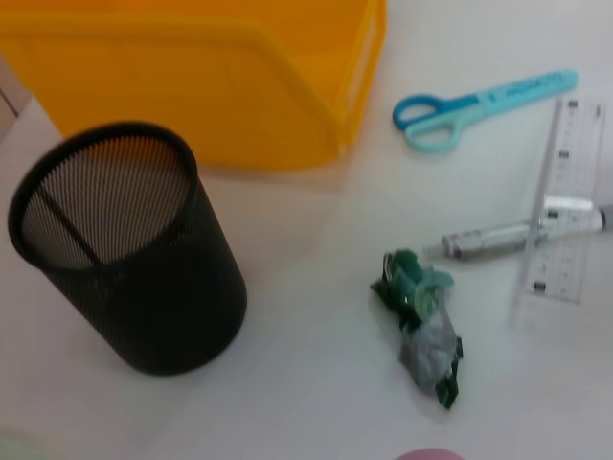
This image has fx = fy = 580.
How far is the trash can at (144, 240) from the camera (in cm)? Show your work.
Physical span: about 12.9 cm
Opposite edges: (54, 149), (236, 333)
Apparent span = sqrt((236 - 54)^2 + (333 - 149)^2) = 259 px
Depth = focal length * physical span / apparent span = 580 * 12.9 / 259 = 28.9 cm
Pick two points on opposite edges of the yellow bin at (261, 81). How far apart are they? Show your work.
Physical span: about 21.3 cm
Opposite edges: (26, 84), (370, 84)
Apparent span = 370 - 26 = 344 px
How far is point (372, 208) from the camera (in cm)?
35.5
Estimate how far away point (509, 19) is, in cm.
43.7
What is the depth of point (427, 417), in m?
0.28
